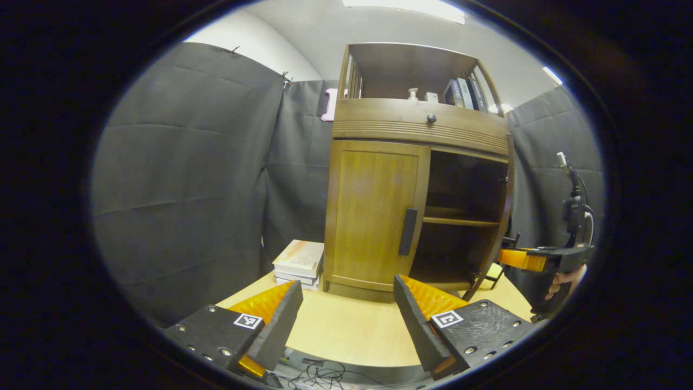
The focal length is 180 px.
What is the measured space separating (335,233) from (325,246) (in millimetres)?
21

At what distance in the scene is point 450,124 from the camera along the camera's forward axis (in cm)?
11.7

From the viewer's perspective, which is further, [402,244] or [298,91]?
[298,91]

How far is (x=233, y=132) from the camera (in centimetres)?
25.6

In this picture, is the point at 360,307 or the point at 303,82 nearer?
the point at 360,307

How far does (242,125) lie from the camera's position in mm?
268

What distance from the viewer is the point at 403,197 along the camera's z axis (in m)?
0.14

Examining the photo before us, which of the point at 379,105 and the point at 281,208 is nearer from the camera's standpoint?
the point at 379,105

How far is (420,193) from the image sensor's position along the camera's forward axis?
0.13 meters

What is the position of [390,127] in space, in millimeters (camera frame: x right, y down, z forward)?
(38, -68, 133)

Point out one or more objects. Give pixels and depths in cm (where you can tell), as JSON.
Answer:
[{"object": "dark vertical handle", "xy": [407, 232], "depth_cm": 13.3}, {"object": "light wooden table", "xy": [346, 330]}, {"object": "shelves", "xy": [460, 221]}, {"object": "wooden shoe cabinet", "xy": [417, 124], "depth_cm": 12.6}]

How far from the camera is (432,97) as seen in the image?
6.73 inches

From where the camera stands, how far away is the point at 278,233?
0.34 m

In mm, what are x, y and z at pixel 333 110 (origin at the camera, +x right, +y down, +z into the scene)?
(-24, -205, 318)

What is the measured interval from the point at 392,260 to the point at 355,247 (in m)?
0.04

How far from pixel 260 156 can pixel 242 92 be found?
0.570ft

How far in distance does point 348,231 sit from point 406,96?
0.801 feet

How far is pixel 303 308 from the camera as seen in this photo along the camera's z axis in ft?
0.49
